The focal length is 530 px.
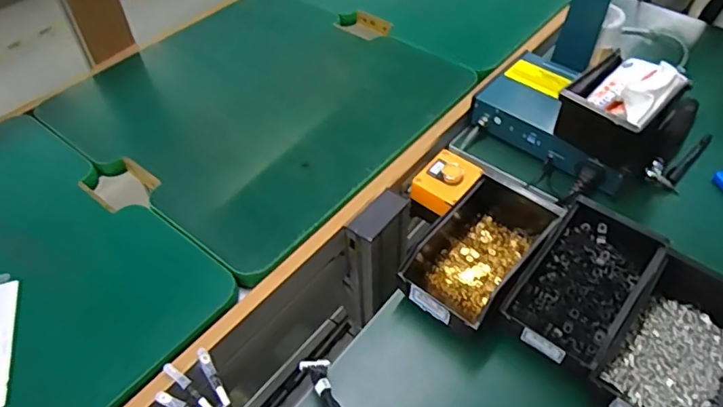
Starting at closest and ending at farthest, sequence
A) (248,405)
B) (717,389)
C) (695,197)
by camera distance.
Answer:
(717,389)
(695,197)
(248,405)

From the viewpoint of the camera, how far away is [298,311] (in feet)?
2.155

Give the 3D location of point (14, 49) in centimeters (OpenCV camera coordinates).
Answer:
(-145.7, -64.8, 222.7)

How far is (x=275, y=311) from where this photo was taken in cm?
60.8

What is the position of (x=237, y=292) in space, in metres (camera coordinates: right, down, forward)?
(-0.139, 0.099, 0.591)

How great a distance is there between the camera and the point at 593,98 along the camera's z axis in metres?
0.694

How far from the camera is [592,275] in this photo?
56.0 centimetres

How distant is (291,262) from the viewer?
1.989ft

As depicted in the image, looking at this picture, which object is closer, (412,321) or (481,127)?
(412,321)

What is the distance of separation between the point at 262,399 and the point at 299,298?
34.0 cm

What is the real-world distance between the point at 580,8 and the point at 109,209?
0.724m

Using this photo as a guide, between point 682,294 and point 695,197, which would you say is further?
point 695,197

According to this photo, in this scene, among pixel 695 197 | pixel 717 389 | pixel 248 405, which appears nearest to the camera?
pixel 717 389

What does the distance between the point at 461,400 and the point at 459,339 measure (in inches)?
2.44

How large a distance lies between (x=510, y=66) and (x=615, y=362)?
1.539 ft

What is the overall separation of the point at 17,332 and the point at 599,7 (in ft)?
2.819

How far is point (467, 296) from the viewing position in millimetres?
598

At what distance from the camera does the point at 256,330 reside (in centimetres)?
59.7

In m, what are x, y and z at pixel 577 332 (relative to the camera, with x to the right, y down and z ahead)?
(0.220, 0.131, 0.541)

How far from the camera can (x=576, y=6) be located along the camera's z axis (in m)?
0.800

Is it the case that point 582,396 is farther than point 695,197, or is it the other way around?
point 695,197

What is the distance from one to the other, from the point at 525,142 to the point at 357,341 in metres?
0.373

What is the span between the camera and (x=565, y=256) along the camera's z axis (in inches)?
22.58
